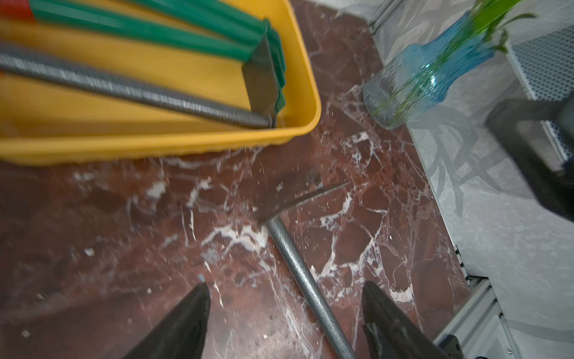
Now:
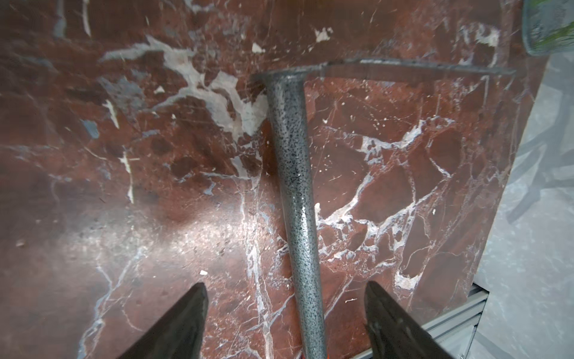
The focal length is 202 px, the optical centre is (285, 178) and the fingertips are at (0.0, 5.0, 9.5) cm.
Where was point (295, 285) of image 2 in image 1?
[321, 326]
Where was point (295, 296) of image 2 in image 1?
[325, 335]
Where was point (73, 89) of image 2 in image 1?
[193, 264]
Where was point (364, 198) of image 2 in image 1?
[338, 250]
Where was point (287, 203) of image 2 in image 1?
[294, 274]
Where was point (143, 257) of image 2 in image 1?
[233, 336]
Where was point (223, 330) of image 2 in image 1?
out of view
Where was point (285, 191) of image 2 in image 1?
[290, 267]
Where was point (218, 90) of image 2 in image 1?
[244, 234]
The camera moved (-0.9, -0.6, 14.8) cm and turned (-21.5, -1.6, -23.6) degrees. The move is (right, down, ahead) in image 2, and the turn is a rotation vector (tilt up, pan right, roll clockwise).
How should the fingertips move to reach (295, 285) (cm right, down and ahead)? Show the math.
Match in image 1: (321, 326)
Lens distortion: small, but non-square pixels can throw off triangulation
Depth by eye ≈ 17.0 cm
Right of the camera ≈ 0.8 cm
Down from the camera ≈ 8.5 cm
From the fingertips = (right, down, depth) - fingertips = (0.8, 8.5, 17.0) - (0.0, 5.0, 9.5) = (0.8, 3.5, 7.5) cm
Between the fingers? no
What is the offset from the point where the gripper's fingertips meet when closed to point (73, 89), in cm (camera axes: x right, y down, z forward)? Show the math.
Match in image 1: (193, 264)
Lens distortion: small
With the camera's turn undone = (193, 264) rotated by (21.5, 1.6, 23.6) degrees = (194, 146)
Disparity in x = 194 - 73 = 121 px
Pixels from centre = 194 - 285 = -91 px
Depth = (focal length · move right - pixels from centre · move ahead) / disparity = (202 · (-0.9) - (-91) · 14.8) / 121 = (-181.8 - (-1346.8)) / 121 = 1165 / 121 = 9.6 cm
Right of the camera ≈ -10.1 cm
Down from the camera ≈ -4.0 cm
From the fingertips = (right, down, depth) - fingertips = (-10.1, -4.0, 9.6) - (0.0, 5.0, 9.5) = (-10.1, -9.0, 0.1) cm
Between the fingers? no
